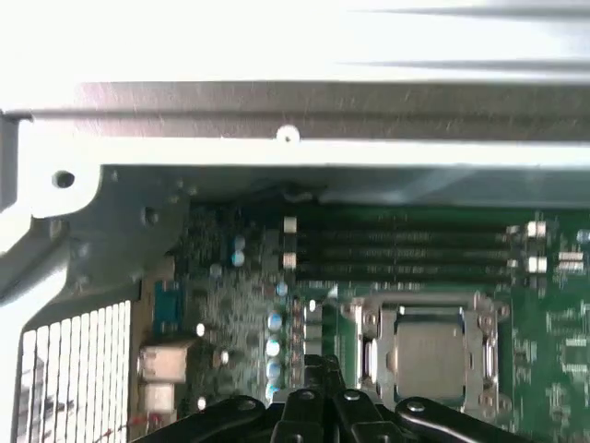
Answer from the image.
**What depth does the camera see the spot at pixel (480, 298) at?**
8.6 inches

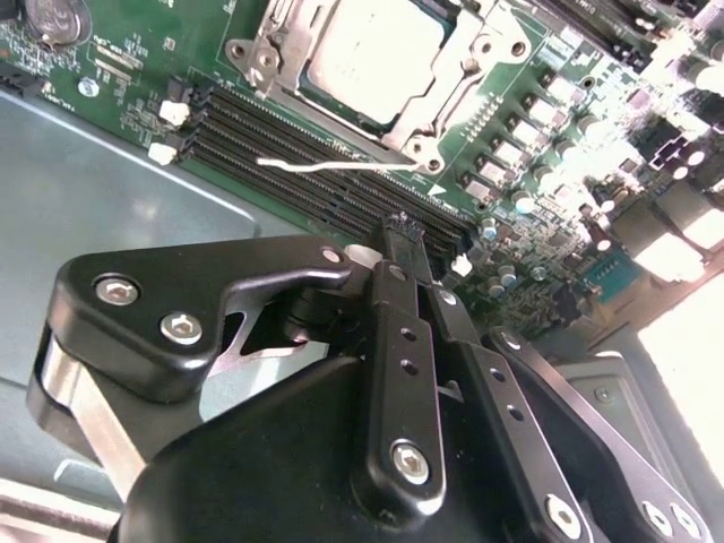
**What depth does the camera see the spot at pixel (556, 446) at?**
3.8 inches

